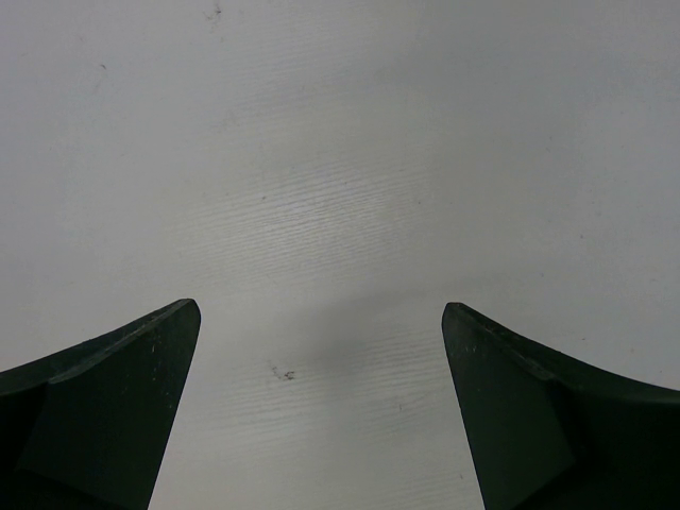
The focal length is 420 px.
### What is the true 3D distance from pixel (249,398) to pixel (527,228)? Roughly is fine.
My estimate is 9 inches.

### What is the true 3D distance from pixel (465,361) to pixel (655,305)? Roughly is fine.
My estimate is 10 inches.

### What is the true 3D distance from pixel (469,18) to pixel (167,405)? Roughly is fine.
My estimate is 12 inches.

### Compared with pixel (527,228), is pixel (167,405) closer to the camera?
Yes.

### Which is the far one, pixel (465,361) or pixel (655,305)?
It's pixel (655,305).

